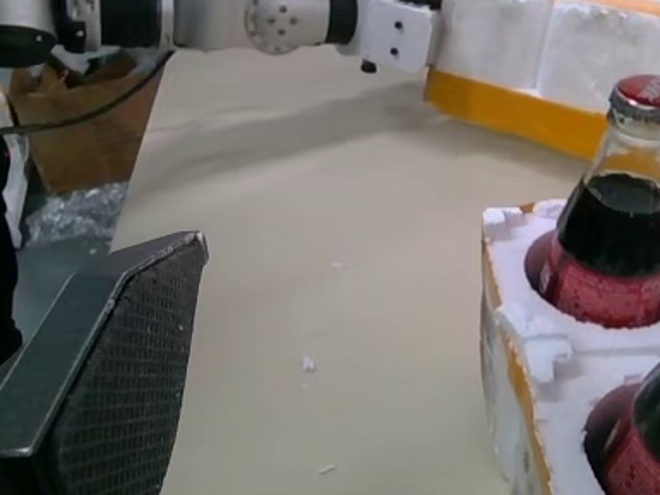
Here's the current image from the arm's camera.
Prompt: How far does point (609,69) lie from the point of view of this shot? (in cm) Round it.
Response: It's about 45 centimeters away.

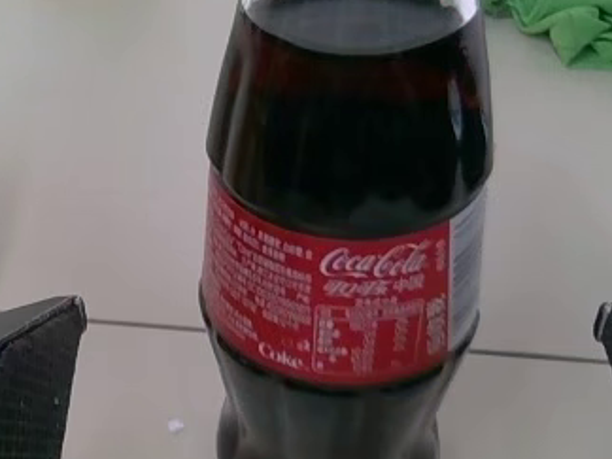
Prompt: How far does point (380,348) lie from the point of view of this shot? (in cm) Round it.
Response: It's about 14 centimeters away.

